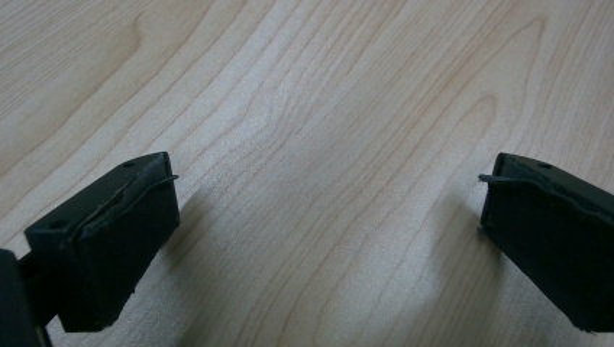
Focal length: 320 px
Q: The spot at <606, 142> or the spot at <516, 188>: which one is farther away from the camera? Answer in a sentence.
A: Measured from the camera, the farther of the spot at <606, 142> and the spot at <516, 188> is the spot at <606, 142>.
Q: The spot at <99, 41> or the spot at <252, 278>: which one is farther away from the camera? Answer in a sentence.
A: Measured from the camera, the farther of the spot at <99, 41> and the spot at <252, 278> is the spot at <99, 41>.
Q: The spot at <572, 314> or the spot at <435, 57>: which one is farther away from the camera? Answer in a sentence.
A: Measured from the camera, the farther of the spot at <572, 314> and the spot at <435, 57> is the spot at <435, 57>.
Q: Kindly provide the distance between the spot at <99, 41> and the spot at <165, 126>. Answer in a sentence.
A: distance from the spot at <99, 41> to the spot at <165, 126> is roughly 5.0cm
Q: So how far away from us is the spot at <165, 126> in this picture? Answer in a sentence.
A: The spot at <165, 126> is at a depth of 10.7cm.
Q: Let me check the distance from the spot at <572, 314> to the spot at <252, 278>. Answer in a sentence.
A: As the crow flies, the spot at <572, 314> to the spot at <252, 278> is 7.4cm.
Q: How long would a straight line from the spot at <516, 188> to the spot at <606, 142> be? Answer in a sentence.
A: Going straight from the spot at <516, 188> to the spot at <606, 142> covers 6.2cm.
